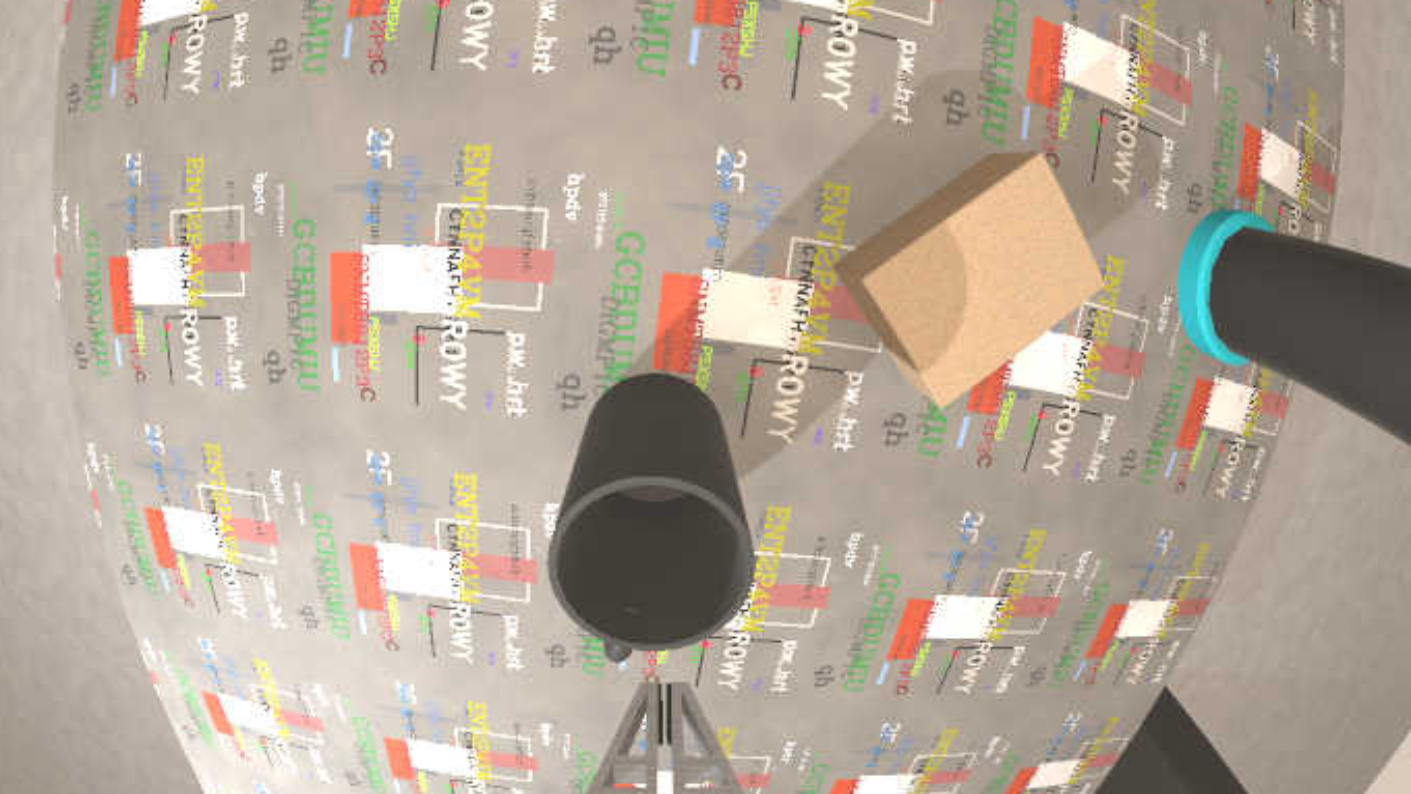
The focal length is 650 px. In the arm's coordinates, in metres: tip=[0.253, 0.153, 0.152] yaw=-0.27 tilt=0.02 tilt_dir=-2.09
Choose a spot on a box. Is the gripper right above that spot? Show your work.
Box: at (972, 274)
Where the gripper would land: (663, 422)
Error right in the picture ≈ 0.123 m
Error up in the picture ≈ 0.081 m
Picture right, in the arm's axes = (cos(yaw), sin(yaw)) = (cos(-0.27), sin(-0.27)) = (0.964, -0.267)
Picture up, in the arm's axes = (-sin(yaw), cos(yaw)) = (0.267, 0.964)
Move = error right · picture right + error up · picture up = 0.123 · (0.964, -0.267) + 0.081 · (0.267, 0.964) = (0.140, 0.045) m
New position = tip + move = (0.253, 0.153) + (0.140, 0.045) = (0.393, 0.198) m
Distance to move = √(0.140² + 0.045²) = 0.147 m
Lined up (within 0.02 m)? 0.147 ≥ 0.02, so no
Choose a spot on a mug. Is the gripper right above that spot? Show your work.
Mug: at (651, 535)
Where the gripper would land: (663, 422)
Error right in the picture ≈ -0.005 m
Error up in the picture ≈ -0.041 m
Picture right, in the arm's axes = (cos(yaw), sin(yaw)) = (cos(-0.27), sin(-0.27)) = (0.964, -0.267)
Picture up, in the arm's axes = (-sin(yaw), cos(yaw)) = (0.267, 0.964)
Move = error right · picture right + error up · picture up = -0.005 · (0.964, -0.267) + (-0.041) · (0.267, 0.964) = (-0.016, -0.038) m
New position = tip + move = (0.253, 0.153) + (-0.016, -0.038) = (0.237, 0.115) m
Distance to move = √((-0.016)² + (-0.038)²) = 0.041 m
Lined up (within 0.02 m)? 0.041 ≥ 0.02, so no
